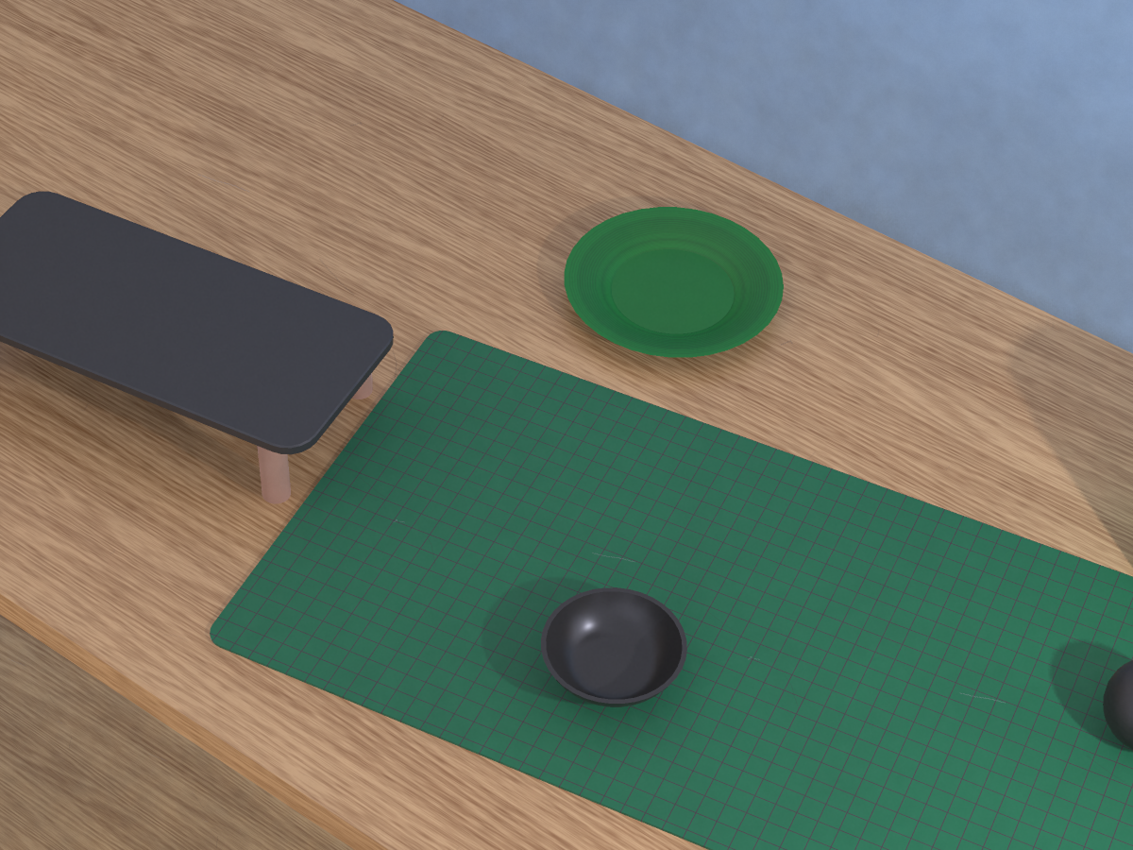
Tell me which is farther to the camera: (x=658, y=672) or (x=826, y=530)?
(x=826, y=530)

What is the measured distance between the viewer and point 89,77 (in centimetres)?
177.0

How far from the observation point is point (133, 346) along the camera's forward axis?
148.5 centimetres

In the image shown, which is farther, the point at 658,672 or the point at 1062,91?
the point at 1062,91

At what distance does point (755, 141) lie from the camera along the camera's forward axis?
211.3cm

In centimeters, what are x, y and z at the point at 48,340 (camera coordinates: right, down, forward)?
(-33.1, -5.4, 148.7)

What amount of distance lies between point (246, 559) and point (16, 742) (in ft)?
2.796

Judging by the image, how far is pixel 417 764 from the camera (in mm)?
1347

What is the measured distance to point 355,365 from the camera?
58.24 inches

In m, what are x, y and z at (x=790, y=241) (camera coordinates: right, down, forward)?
(0.160, -0.131, 1.665)

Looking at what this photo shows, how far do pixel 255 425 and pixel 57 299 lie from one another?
0.176 metres

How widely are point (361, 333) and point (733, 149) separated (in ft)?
2.383

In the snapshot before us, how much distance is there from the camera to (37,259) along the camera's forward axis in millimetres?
1538

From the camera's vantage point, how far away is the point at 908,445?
1.531m

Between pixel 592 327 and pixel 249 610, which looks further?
pixel 592 327

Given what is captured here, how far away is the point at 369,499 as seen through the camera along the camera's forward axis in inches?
58.40

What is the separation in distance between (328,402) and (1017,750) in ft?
1.542
